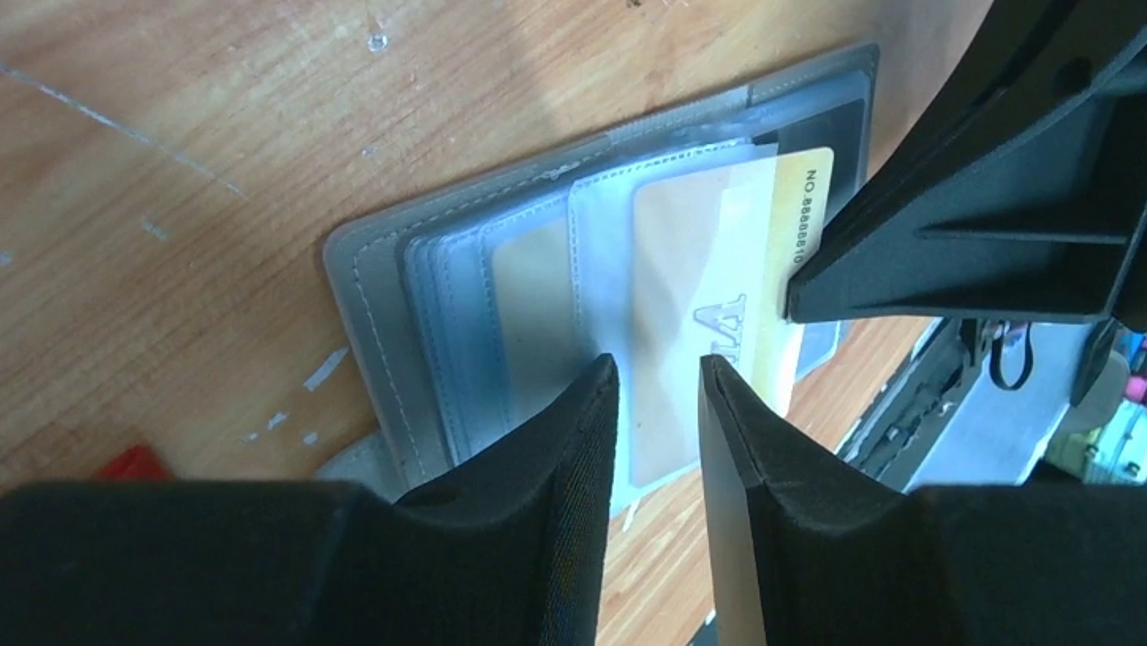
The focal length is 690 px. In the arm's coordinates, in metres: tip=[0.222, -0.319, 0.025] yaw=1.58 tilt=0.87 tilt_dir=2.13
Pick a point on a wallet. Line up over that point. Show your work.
Wallet: pixel (369, 315)
Spot straight below the gripper: (632, 346)
Error right in the image ≈ -0.053 m
Error up in the image ≈ 0.025 m
Image right, in the arm's axes = (cos(yaw), sin(yaw)) = (cos(1.58), sin(1.58)) = (-0.009, 1.000)
Image up, in the arm's axes = (-sin(yaw), cos(yaw)) = (-1.000, -0.009)
Move = error right × image right + error up × image up = -0.053 × (-0.009, 1.000) + 0.025 × (-1.000, -0.009) = (-0.025, -0.053) m
New position = tip + move = (0.222, -0.319) + (-0.025, -0.053) = (0.197, -0.372) m
Distance to move = √((-0.025)² + (-0.053)²) = 0.059 m
Lined up before moving (within 0.02 m)? 0.059 ≥ 0.02, so no
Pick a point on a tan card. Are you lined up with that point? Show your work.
Tan card: pixel (692, 243)
Spot straight below the gripper: (632, 346)
Error right in the image ≈ 0.016 m
Error up in the image ≈ 0.021 m
Image right, in the arm's axes = (cos(yaw), sin(yaw)) = (cos(1.58), sin(1.58)) = (-0.009, 1.000)
Image up, in the arm's axes = (-sin(yaw), cos(yaw)) = (-1.000, -0.009)
Move = error right × image right + error up × image up = 0.016 × (-0.009, 1.000) + 0.021 × (-1.000, -0.009) = (-0.021, 0.016) m
New position = tip + move = (0.222, -0.319) + (-0.021, 0.016) = (0.201, -0.303) m
Distance to move = √((-0.021)² + 0.016²) = 0.026 m
Lined up (within 0.02 m)? 0.026 ≥ 0.02, so no
